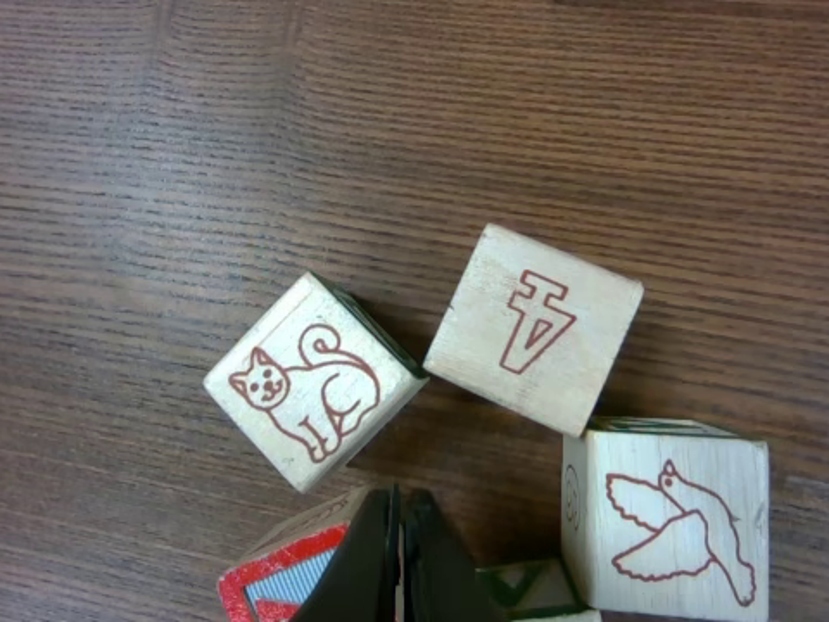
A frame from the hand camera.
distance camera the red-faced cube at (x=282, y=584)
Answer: The red-faced cube at (x=282, y=584) has a depth from the camera of 10.2 centimetres.
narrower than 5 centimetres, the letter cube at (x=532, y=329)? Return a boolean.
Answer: True
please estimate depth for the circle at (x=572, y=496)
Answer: The circle at (x=572, y=496) sits 10.9 centimetres from the camera.
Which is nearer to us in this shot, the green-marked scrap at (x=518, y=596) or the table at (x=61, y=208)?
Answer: Between the green-marked scrap at (x=518, y=596) and the table at (x=61, y=208), the one closer to the camera is the green-marked scrap.
